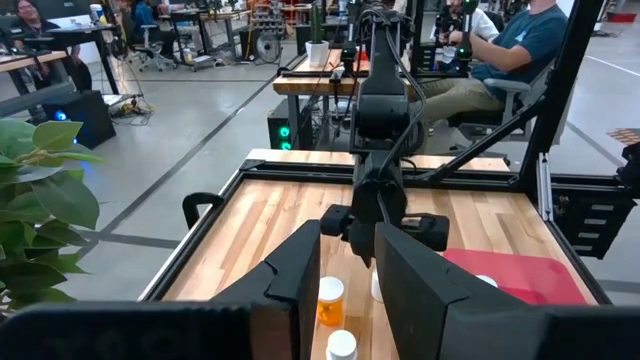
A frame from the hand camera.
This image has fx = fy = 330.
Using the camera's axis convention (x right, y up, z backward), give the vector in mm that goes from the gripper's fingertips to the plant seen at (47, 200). (-155, 10, -59)
